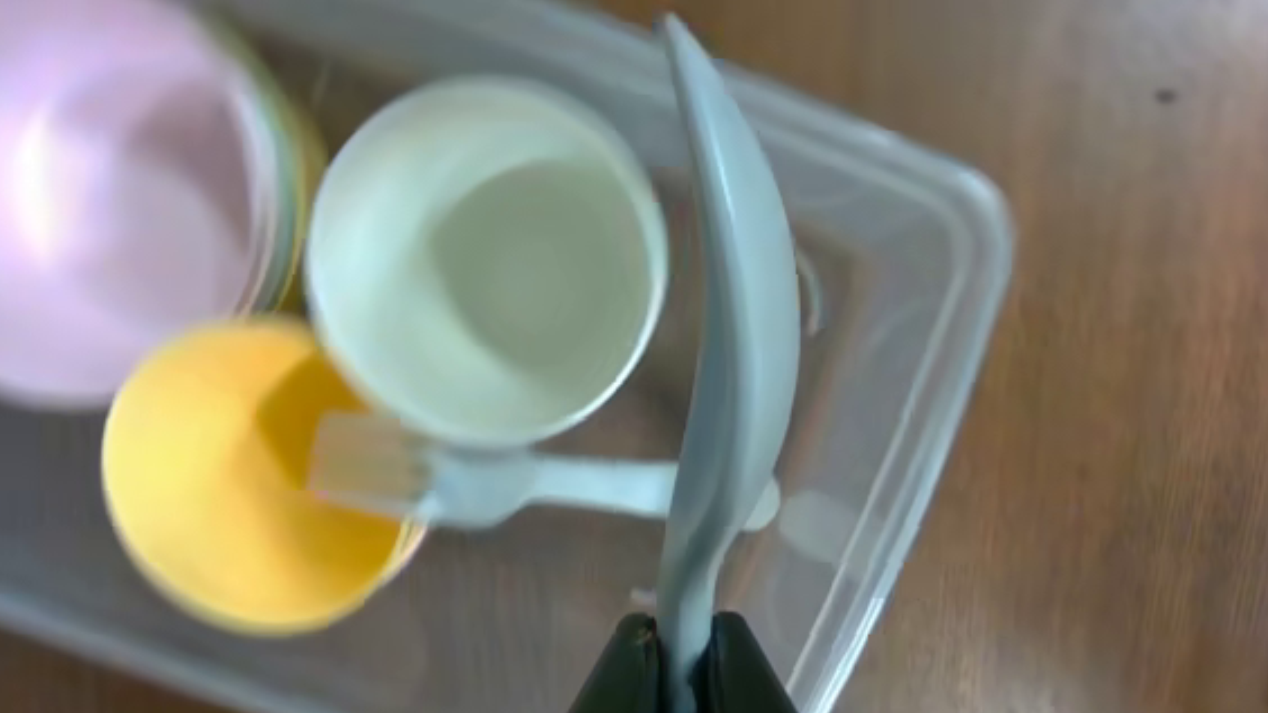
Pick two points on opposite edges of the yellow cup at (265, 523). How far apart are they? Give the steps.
Physical size ≈ 7.7 cm
Edge pixels: (175, 342), (318, 628)
Size in the image = √((318 − 175)² + (628 − 342)²) = 320 px
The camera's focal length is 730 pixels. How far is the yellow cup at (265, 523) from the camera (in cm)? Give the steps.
Depth = focal length × physical size ÷ size in the image = 730 × 7.7 ÷ 320 = 17.6 cm
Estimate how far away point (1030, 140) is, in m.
0.253
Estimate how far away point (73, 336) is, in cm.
21.0
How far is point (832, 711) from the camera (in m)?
0.286
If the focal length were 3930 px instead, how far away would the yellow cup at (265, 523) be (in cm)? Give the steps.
Depth = focal length × physical size ÷ size in the image = 3930 × 7.7 ÷ 320 = 94.6 cm
